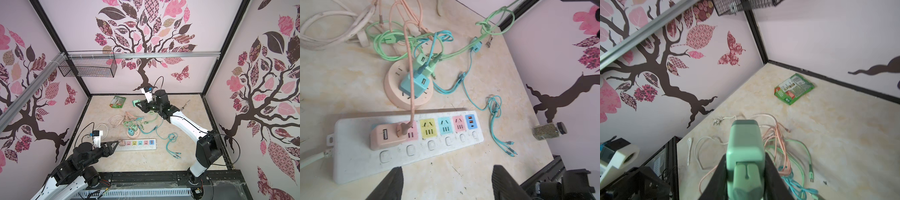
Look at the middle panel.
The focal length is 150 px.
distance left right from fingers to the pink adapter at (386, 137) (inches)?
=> 3.0 left
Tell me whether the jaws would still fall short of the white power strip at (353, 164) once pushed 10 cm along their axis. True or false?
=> false
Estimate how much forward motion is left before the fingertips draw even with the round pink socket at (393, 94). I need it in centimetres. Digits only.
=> 18.1
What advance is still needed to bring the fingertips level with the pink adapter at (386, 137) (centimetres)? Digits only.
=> 8.5
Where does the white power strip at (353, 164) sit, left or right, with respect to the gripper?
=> left
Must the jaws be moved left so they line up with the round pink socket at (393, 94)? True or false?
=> true
